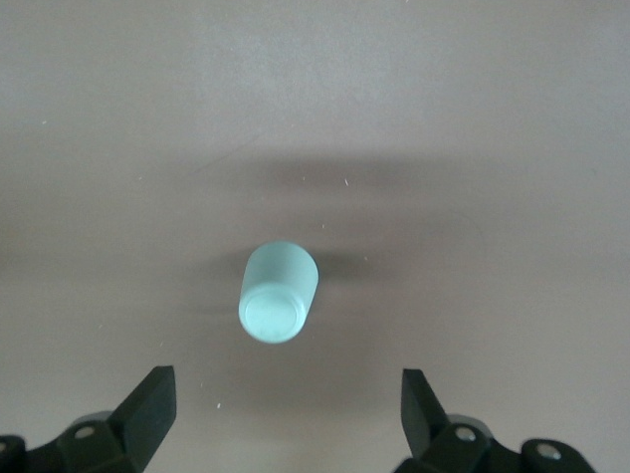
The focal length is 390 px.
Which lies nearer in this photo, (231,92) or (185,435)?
(231,92)

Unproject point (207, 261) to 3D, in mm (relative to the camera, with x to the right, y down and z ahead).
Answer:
(-110, 25, 395)

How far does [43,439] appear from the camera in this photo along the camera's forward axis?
46.8cm

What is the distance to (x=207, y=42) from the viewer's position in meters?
0.333

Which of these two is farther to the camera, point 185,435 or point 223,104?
point 185,435

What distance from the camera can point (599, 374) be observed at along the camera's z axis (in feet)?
1.405

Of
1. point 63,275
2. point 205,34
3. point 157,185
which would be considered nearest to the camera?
point 205,34

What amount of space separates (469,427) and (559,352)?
1.295ft

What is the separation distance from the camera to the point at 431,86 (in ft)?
1.118

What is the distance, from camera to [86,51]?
0.337 metres

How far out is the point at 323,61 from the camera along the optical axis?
33.6 centimetres

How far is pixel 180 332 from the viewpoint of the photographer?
0.420 metres

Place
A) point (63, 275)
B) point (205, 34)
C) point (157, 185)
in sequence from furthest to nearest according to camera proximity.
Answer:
point (63, 275)
point (157, 185)
point (205, 34)

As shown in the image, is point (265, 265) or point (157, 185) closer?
point (265, 265)

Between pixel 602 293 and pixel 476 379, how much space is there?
16.1 cm

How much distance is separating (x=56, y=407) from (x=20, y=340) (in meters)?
0.094

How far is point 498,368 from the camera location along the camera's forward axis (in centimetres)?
42.8

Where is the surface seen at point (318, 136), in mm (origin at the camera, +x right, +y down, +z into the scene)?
(4, -92, 355)

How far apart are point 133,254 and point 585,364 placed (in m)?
0.506

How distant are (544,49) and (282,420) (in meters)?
0.467

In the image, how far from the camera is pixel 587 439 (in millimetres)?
456

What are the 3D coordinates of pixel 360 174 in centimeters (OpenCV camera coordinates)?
(4.3, -5.9, 36.5)

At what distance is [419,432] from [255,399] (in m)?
0.362
